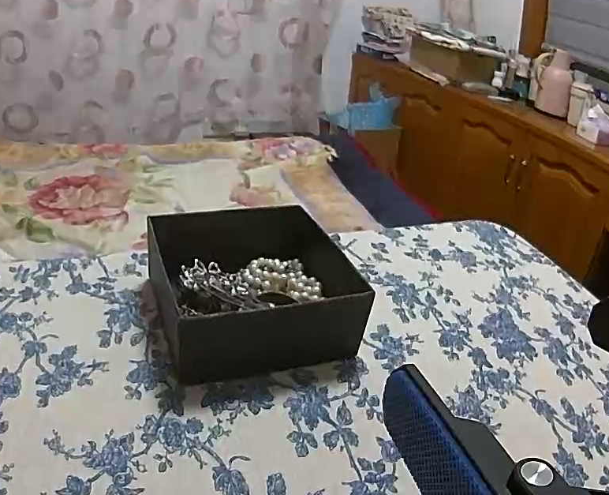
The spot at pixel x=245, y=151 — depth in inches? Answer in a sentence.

The distance from the camera to the spot at pixel x=245, y=151 is 58.2in.

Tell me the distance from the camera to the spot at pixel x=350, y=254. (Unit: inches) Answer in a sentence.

Measured from the camera, the spot at pixel x=350, y=254 is 18.3in away.

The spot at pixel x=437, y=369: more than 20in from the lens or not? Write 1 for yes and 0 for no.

0

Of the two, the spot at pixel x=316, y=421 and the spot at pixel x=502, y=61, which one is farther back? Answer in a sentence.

Of the spot at pixel x=316, y=421 and the spot at pixel x=502, y=61, the one with the larger depth is the spot at pixel x=502, y=61.

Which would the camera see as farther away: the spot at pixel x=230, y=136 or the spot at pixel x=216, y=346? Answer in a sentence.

When the spot at pixel x=230, y=136 and the spot at pixel x=216, y=346 are compared by camera distance, the farther is the spot at pixel x=230, y=136.

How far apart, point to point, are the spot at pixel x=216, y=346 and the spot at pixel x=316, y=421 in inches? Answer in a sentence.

A straight line from the spot at pixel x=216, y=346 to the spot at pixel x=316, y=421 would be 3.1in long.

